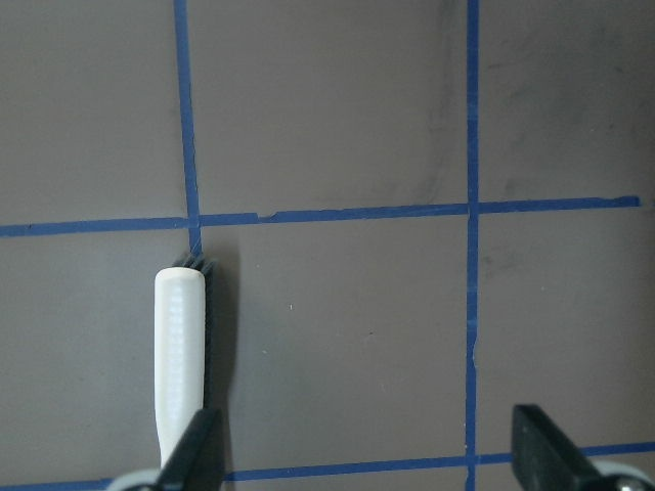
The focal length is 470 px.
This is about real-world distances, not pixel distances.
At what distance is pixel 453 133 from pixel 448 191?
0.050 meters

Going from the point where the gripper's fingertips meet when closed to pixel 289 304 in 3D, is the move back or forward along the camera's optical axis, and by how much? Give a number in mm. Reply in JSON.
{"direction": "forward", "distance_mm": 262}

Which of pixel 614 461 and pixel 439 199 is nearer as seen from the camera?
pixel 439 199

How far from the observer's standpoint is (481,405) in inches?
17.43

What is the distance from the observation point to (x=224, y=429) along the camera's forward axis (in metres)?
0.434

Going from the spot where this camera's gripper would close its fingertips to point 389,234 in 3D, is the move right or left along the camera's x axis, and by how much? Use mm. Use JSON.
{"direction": "right", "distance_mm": 38}

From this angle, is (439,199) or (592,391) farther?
(592,391)

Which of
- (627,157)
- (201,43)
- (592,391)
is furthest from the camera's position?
(592,391)

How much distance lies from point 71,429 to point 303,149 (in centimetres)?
32.8

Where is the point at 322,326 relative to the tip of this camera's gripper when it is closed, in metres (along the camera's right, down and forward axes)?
(-0.020, 0.016, 0.266)

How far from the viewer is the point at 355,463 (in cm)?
44.5

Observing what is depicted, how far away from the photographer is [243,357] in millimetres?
426

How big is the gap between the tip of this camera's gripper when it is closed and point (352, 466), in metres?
0.324

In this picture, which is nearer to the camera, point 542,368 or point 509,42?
point 509,42

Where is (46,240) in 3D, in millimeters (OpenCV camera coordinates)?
(-245, -1, 403)

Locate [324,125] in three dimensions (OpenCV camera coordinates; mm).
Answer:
(-7, -100, 402)

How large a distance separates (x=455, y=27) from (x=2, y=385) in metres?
0.505

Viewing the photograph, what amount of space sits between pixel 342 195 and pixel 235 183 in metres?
0.092

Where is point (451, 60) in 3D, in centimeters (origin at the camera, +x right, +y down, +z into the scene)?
(10.0, -15.4, 40.0)

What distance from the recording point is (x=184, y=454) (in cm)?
11.7

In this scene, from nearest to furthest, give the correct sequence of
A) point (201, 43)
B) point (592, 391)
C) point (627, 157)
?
point (201, 43)
point (627, 157)
point (592, 391)

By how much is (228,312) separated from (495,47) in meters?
0.325

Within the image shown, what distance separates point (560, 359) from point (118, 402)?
0.408 m

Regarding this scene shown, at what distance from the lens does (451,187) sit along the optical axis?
1.361ft

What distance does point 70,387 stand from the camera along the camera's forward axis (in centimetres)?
42.3

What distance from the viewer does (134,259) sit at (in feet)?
1.344

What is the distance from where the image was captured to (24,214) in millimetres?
399
